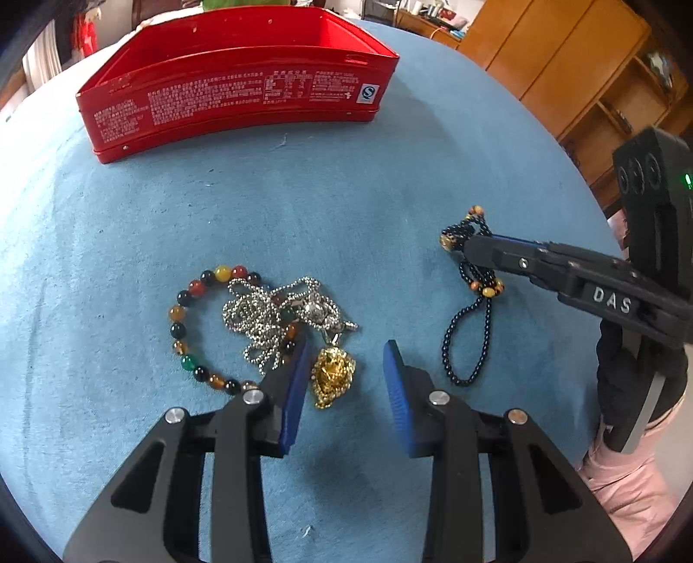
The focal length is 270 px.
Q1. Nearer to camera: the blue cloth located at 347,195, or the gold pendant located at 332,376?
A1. The gold pendant is nearer.

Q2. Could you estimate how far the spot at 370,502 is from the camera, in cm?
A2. 9.9 cm, roughly.

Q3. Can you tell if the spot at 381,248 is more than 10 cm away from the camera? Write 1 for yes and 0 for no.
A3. 1

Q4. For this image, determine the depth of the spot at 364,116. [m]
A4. It's 0.195 m away.

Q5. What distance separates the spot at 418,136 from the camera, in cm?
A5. The depth is 21.4 cm.

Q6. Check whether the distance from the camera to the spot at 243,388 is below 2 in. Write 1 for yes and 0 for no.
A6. 0

